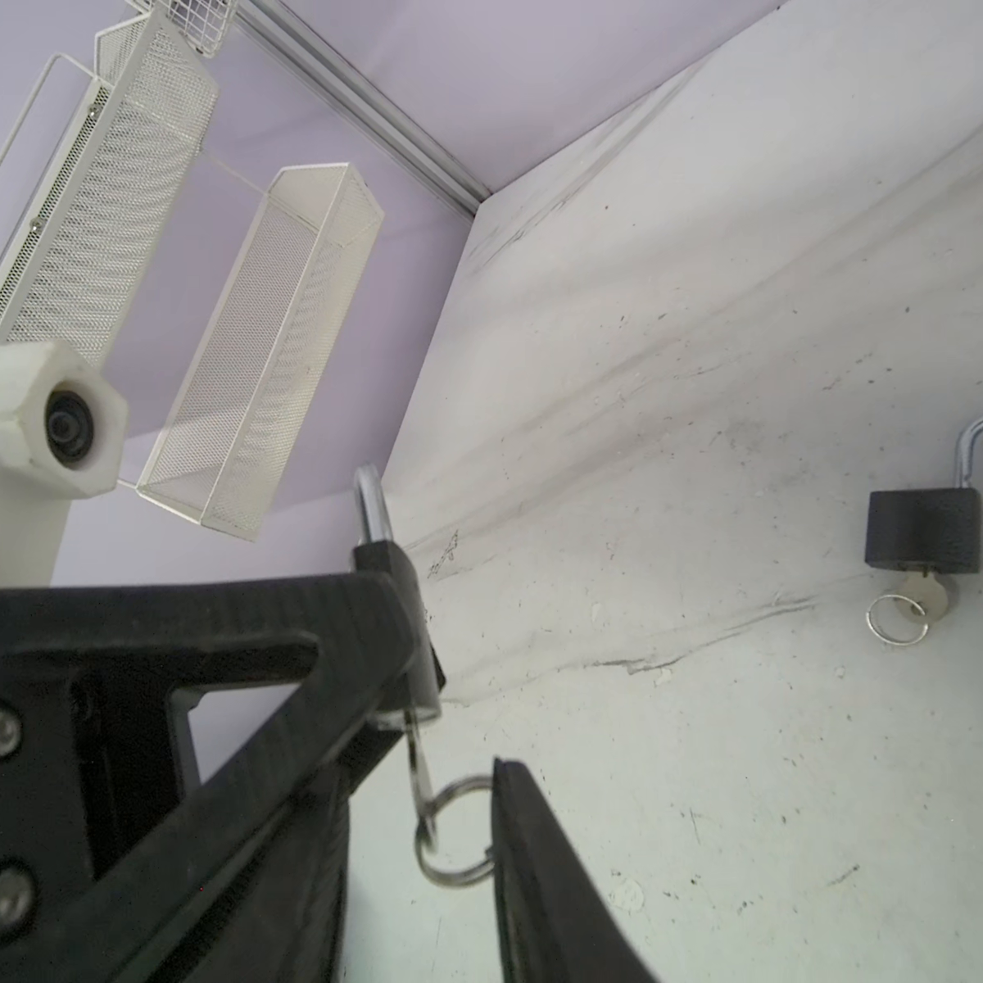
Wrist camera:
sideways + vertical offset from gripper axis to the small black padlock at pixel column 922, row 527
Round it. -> right by 19 cm, down by 2 cm
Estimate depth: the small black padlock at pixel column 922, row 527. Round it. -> roughly 21 cm
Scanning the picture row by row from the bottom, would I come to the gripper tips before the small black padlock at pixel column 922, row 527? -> yes
